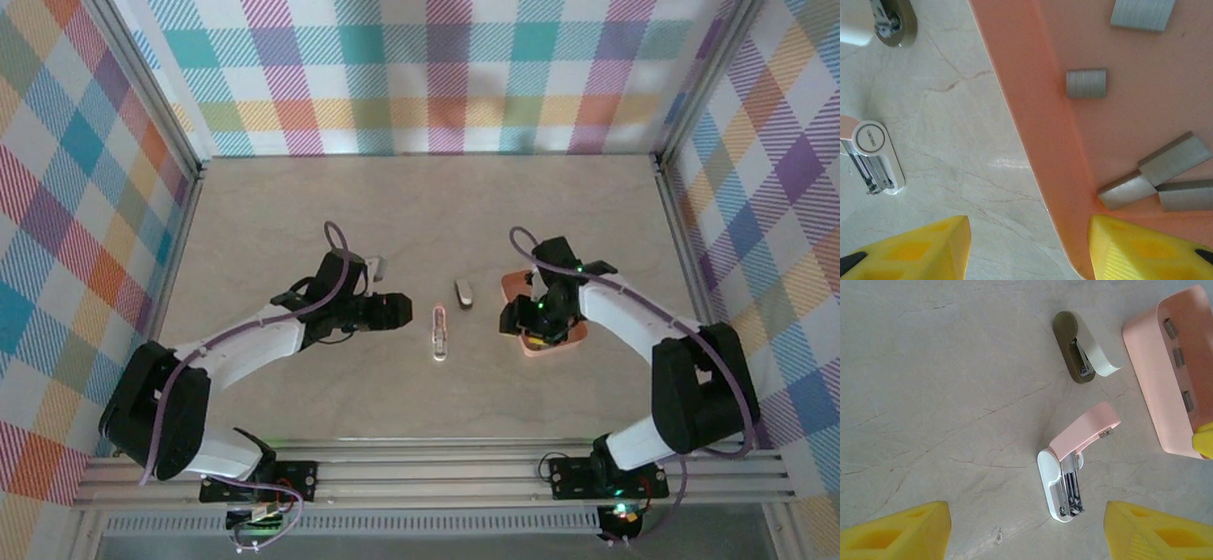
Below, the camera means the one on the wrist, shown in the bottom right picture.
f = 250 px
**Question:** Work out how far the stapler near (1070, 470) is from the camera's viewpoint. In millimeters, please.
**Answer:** 193 millimeters

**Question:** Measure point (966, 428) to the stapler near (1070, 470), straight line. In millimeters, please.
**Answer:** 86 millimeters

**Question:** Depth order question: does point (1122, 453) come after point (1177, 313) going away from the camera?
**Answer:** no

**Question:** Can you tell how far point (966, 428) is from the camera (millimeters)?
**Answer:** 171 millimeters

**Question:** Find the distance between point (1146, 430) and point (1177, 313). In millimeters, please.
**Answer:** 163 millimeters

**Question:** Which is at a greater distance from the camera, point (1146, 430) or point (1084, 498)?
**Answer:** point (1146, 430)

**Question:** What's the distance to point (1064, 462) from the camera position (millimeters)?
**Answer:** 189 millimeters

